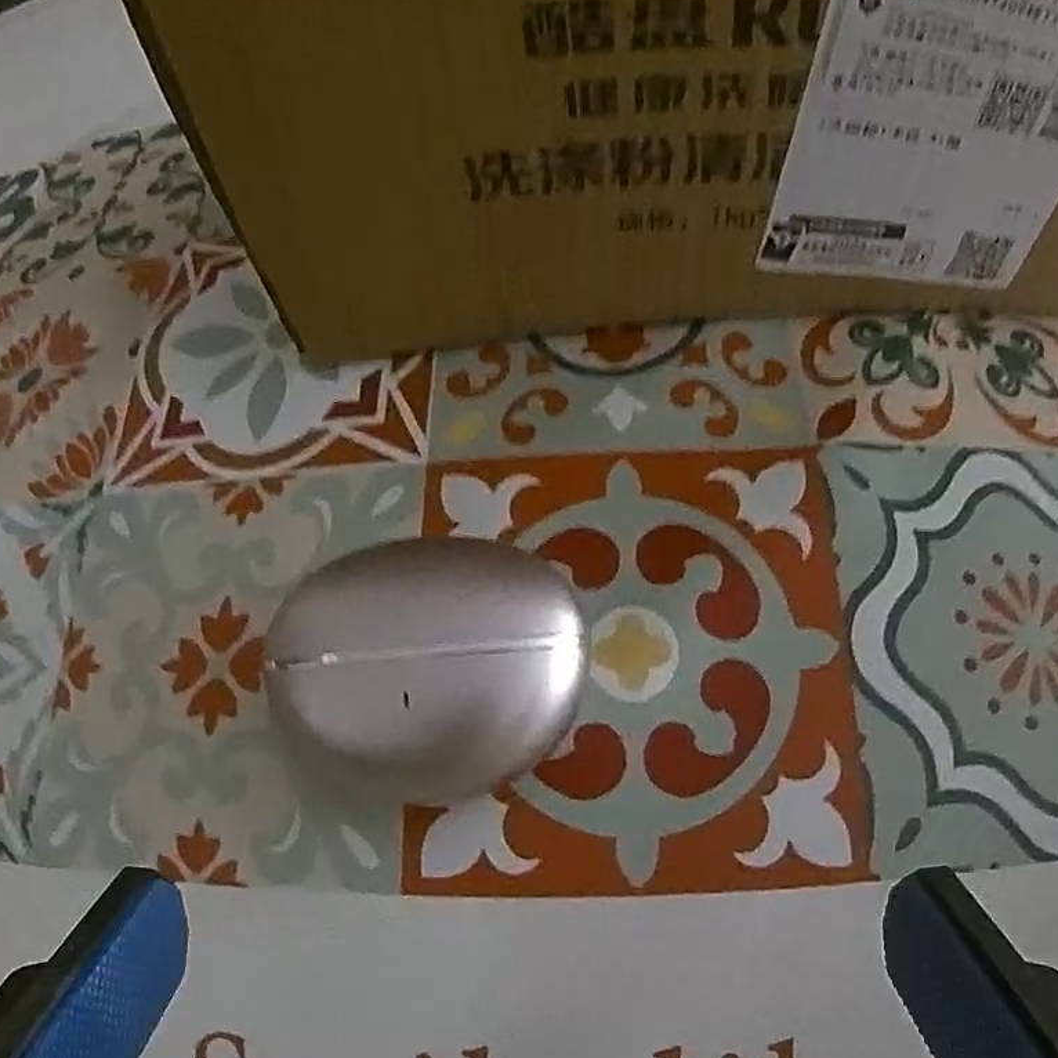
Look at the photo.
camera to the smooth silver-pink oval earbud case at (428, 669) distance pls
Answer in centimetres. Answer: The smooth silver-pink oval earbud case at (428, 669) sits about 15.3 cm away.
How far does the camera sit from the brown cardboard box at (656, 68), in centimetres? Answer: The depth is 13.5 cm.
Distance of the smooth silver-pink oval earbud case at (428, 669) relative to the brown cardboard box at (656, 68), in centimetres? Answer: Roughly 12.3 cm in a straight line.
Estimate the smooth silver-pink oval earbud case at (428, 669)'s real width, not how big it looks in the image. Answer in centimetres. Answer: It's about 6.2 cm across.
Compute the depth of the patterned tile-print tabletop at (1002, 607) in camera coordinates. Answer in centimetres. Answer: It's about 17.3 cm away.
